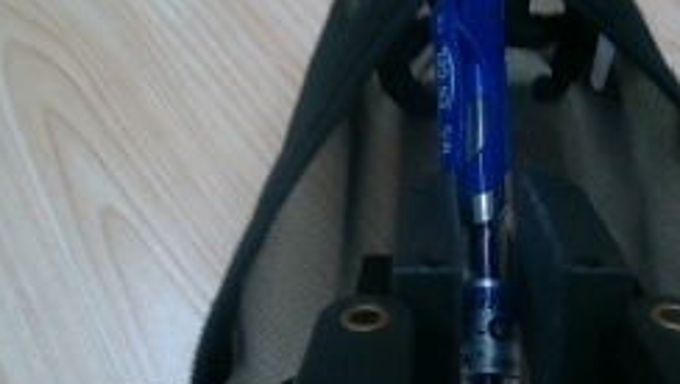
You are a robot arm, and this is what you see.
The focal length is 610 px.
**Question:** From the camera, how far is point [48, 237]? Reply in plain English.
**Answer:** Point [48, 237] has a depth from the camera of 8.1 inches.

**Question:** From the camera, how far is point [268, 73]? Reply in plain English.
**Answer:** Point [268, 73] has a depth from the camera of 8.5 inches.

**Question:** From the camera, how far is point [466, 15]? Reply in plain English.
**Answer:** Point [466, 15] has a depth from the camera of 4.2 inches.

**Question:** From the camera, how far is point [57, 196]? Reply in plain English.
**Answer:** Point [57, 196] has a depth from the camera of 8.4 inches.

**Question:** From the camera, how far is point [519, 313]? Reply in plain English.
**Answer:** Point [519, 313] has a depth from the camera of 3.6 inches.

